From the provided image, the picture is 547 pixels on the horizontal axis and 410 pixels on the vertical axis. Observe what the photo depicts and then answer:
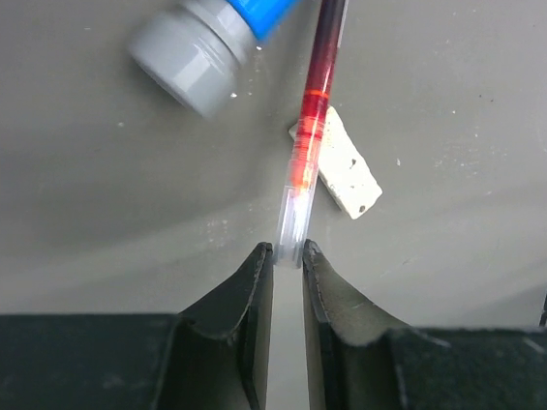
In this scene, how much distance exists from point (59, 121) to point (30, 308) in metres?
0.080

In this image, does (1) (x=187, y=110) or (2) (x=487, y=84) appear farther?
(2) (x=487, y=84)

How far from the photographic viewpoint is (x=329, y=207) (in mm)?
191

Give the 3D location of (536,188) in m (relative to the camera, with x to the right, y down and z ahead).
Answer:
(0.172, -0.011, 0.239)

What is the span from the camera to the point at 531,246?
0.258 metres

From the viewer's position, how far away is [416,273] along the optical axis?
22.9 centimetres

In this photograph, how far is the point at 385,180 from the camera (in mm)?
196

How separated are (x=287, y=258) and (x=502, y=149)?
16.0cm

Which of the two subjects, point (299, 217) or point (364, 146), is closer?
point (299, 217)

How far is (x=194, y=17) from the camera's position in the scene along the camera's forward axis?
4.76 inches

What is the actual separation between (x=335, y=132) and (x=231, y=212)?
0.058 m

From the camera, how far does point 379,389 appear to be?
0.116ft

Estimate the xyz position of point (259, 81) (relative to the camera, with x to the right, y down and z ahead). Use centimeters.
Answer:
(-0.6, -5.1, 15.6)

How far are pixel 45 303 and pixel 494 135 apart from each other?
241 millimetres

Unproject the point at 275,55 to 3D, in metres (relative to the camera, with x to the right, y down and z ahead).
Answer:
(0.001, -0.061, 0.155)

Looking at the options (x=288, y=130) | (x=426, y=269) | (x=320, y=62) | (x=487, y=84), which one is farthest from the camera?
(x=426, y=269)

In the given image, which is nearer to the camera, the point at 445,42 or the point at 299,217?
the point at 299,217

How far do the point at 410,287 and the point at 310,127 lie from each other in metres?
0.144

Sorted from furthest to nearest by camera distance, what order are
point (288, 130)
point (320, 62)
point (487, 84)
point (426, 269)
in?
point (426, 269), point (487, 84), point (288, 130), point (320, 62)

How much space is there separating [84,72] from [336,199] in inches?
4.56

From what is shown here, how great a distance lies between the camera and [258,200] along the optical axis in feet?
0.578

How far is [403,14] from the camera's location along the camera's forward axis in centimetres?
16.7

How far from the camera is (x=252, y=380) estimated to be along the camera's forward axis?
0.069m
